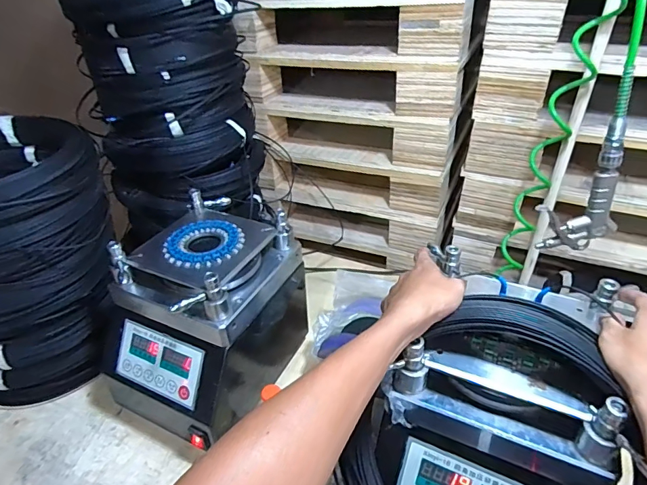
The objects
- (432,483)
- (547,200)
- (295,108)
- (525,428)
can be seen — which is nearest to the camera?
(525,428)

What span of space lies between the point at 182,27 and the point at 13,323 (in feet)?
1.856

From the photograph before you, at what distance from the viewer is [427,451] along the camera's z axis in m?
0.466

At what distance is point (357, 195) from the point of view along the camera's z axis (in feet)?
3.673

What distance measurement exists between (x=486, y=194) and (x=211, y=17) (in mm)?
652

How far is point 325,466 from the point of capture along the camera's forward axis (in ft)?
0.945

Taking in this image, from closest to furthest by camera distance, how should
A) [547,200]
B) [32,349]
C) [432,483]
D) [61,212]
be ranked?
[432,483], [61,212], [32,349], [547,200]

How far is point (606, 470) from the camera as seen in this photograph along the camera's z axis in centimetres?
38.4

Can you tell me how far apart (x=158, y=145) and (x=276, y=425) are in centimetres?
71.7

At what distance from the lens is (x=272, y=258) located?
66.6 centimetres

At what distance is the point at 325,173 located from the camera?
3.719ft

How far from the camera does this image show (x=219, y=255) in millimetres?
614

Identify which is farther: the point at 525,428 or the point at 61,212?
the point at 61,212

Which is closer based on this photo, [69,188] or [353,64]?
[69,188]

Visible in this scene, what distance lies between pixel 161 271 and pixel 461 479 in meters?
0.460

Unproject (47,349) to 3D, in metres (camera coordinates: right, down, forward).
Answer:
(-0.459, 0.177, 0.698)

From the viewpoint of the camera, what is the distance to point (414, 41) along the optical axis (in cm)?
84.8

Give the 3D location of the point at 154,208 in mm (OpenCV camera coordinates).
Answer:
(-345, -69, 864)

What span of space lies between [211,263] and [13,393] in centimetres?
44.7

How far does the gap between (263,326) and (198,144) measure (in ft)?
1.325

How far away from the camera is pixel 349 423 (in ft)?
1.052

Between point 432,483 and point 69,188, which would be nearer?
point 432,483

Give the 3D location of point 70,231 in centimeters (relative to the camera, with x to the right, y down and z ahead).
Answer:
(-38.5, -1.7, 64.0)
